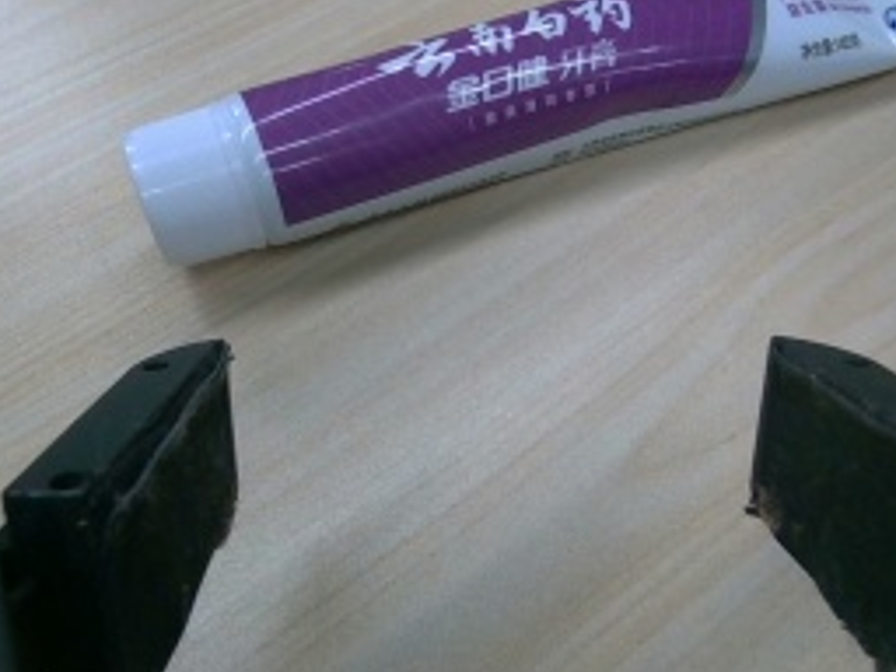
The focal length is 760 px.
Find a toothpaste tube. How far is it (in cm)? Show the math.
Position in the image: (589, 75)
Edge pixels: (537, 9), (578, 154)
Size in the image = sqrt((578 - 537)^2 + (154 - 9)^2) = 151 px
Physical size ≈ 3.0 cm
Distance from the camera = focal length * physical size / size in the image = 760 * 3.0 / 151 = 15.1 cm
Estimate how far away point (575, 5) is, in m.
0.15
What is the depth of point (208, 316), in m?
0.15
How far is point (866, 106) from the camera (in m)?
0.18
